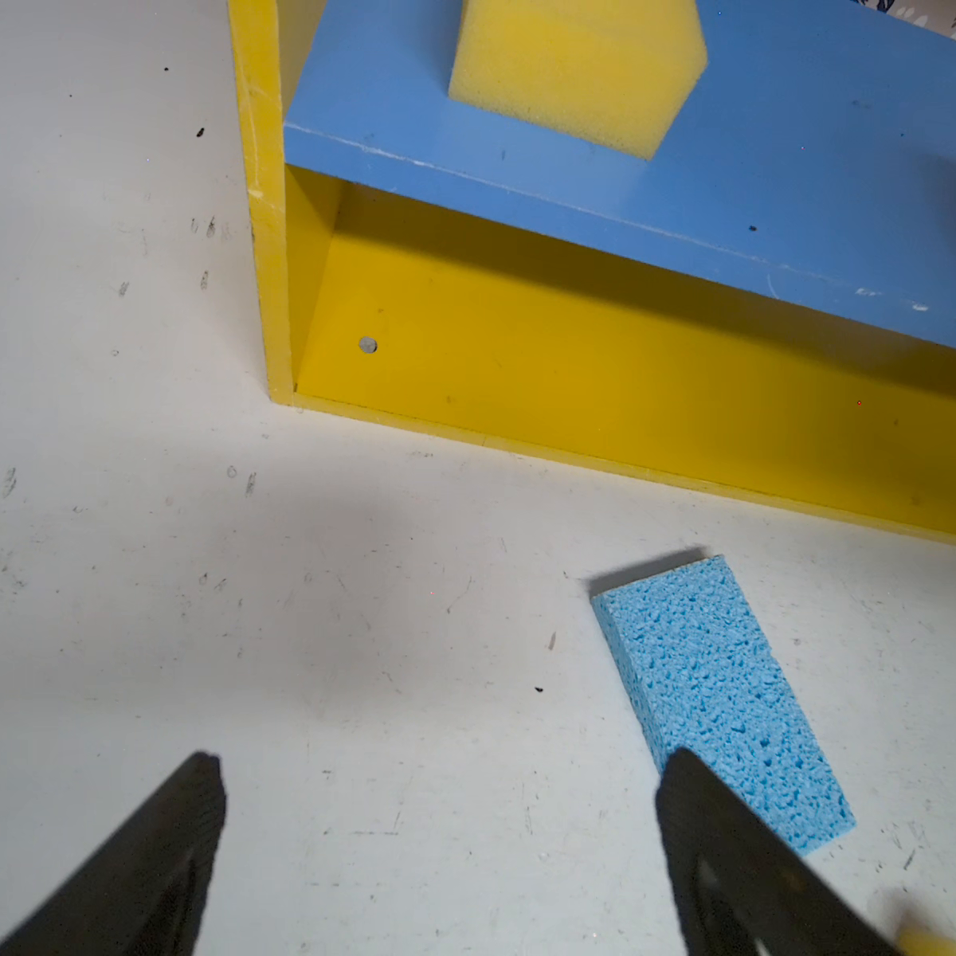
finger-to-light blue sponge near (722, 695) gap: 8.0 inches
